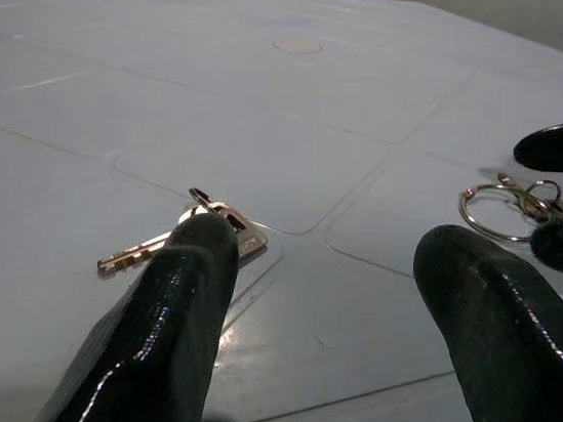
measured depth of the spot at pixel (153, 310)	64 millimetres
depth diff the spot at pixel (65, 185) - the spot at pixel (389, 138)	-74 millimetres
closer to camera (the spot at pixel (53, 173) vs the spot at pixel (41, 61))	the spot at pixel (53, 173)
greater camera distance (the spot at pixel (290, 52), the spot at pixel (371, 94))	the spot at pixel (290, 52)
